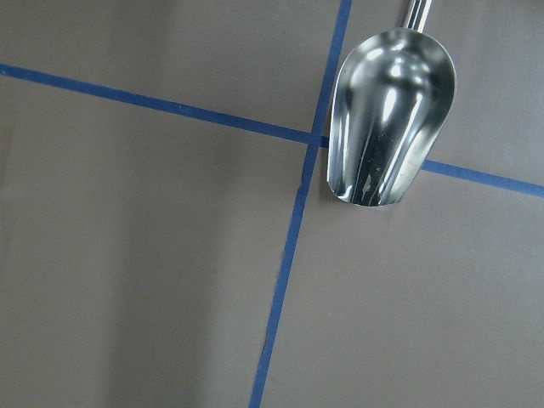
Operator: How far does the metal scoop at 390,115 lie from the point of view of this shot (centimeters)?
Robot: 32.1 centimetres
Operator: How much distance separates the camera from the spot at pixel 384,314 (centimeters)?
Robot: 36.1 centimetres
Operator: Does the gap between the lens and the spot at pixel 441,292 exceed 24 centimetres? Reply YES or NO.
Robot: YES
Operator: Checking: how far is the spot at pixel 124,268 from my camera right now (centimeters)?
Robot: 35.6 centimetres
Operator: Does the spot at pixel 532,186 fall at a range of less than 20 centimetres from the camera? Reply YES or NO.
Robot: NO
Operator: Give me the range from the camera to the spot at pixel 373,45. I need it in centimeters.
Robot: 31.4 centimetres
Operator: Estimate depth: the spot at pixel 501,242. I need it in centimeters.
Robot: 36.1 centimetres
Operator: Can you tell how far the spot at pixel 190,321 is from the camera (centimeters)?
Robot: 35.8 centimetres
